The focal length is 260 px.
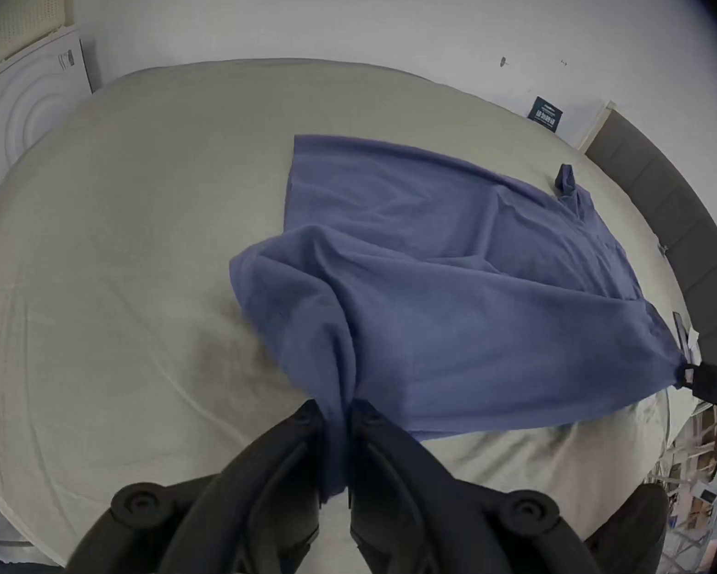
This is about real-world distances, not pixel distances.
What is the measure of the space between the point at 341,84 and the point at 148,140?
0.421 m

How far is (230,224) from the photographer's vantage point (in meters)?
0.200

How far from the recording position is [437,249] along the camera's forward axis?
256 millimetres

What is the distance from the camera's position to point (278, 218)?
0.213m

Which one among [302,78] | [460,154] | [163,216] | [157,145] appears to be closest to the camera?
[163,216]

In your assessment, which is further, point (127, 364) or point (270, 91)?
point (270, 91)

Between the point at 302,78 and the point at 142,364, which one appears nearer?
the point at 142,364

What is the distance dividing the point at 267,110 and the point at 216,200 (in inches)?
9.14

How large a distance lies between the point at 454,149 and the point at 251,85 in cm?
41.9

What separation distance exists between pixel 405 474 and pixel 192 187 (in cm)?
28.2

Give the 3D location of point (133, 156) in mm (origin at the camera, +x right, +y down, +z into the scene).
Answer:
(-296, -181, 231)

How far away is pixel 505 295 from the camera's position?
229 mm

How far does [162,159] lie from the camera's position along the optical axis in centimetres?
23.4

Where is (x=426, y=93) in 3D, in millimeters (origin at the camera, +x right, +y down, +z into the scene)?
(192, -519, 565)

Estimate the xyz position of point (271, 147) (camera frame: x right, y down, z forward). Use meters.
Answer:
(-0.100, -0.168, 0.271)

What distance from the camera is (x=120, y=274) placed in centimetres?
15.5

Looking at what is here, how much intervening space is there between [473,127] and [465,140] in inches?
4.83

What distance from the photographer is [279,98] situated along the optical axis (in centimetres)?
37.0

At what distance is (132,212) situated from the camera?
0.612 ft

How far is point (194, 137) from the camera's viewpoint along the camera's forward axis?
265 millimetres

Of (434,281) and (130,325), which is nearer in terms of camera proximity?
(130,325)

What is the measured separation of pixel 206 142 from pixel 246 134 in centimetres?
5.3

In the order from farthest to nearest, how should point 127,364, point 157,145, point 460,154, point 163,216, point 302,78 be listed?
point 302,78 → point 460,154 → point 157,145 → point 163,216 → point 127,364
